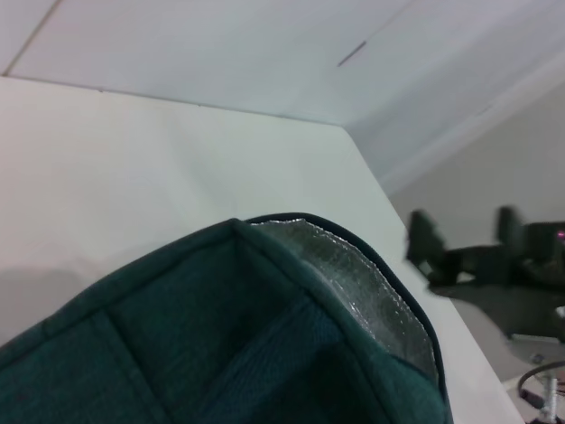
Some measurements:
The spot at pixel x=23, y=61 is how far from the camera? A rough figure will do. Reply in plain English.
The distance between the lens and the spot at pixel x=23, y=61 is 40 cm.
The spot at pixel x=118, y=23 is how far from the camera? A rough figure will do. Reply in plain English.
The distance between the lens and the spot at pixel x=118, y=23 is 41 cm.
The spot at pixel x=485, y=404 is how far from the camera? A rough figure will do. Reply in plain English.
The distance between the lens and the spot at pixel x=485, y=404 is 74 cm.
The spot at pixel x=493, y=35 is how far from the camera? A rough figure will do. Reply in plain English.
The distance between the lens and the spot at pixel x=493, y=35 is 84 cm.
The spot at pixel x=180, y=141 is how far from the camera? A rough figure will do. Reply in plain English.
The distance between the lens and the spot at pixel x=180, y=141 is 53 cm.
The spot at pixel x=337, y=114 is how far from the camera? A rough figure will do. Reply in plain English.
The distance between the lens and the spot at pixel x=337, y=114 is 83 cm.
